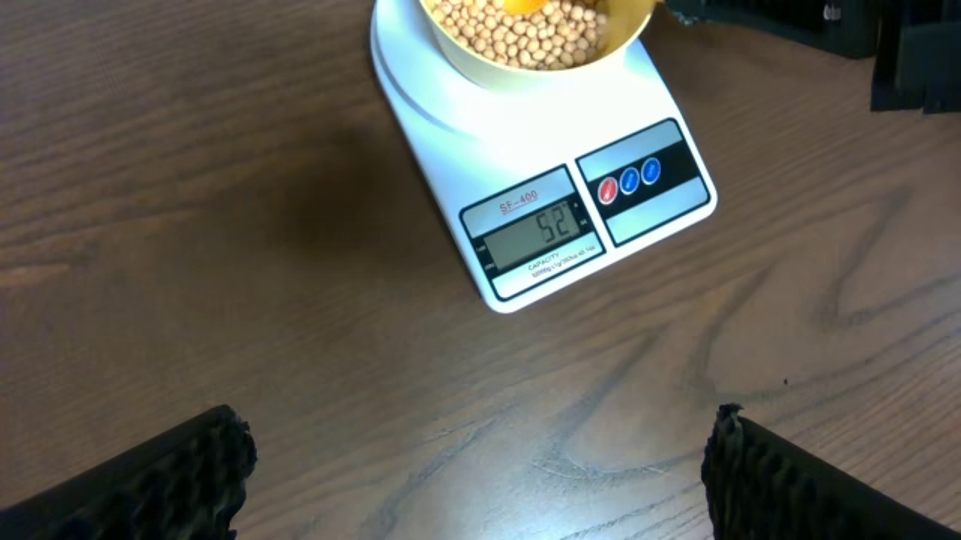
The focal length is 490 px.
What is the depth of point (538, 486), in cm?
26.6
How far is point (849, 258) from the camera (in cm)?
30.4
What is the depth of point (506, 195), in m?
0.27
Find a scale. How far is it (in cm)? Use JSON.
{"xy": [568, 179], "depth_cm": 27.4}
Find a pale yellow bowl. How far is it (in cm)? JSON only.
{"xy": [496, 75], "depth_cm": 22.5}
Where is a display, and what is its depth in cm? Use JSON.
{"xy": [548, 227], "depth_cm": 27.1}
